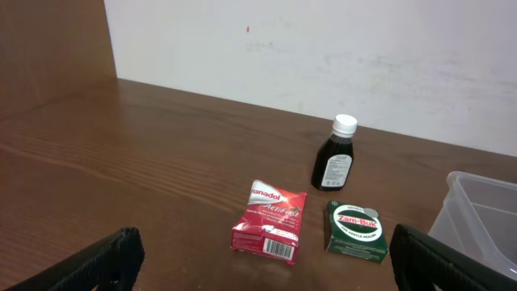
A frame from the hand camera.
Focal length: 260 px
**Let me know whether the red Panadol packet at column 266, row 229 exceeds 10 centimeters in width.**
no

